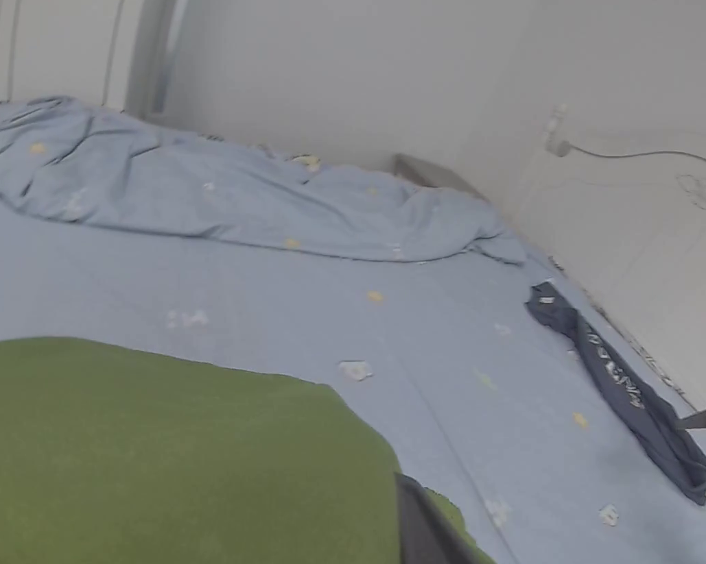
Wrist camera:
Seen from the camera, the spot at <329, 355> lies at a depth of 474 mm.
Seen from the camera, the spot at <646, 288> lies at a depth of 984 mm.
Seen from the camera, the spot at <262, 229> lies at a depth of 634 mm.
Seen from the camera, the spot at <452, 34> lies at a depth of 1460 mm.
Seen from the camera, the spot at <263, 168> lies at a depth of 795 mm.
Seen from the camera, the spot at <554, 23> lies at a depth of 1292 mm.
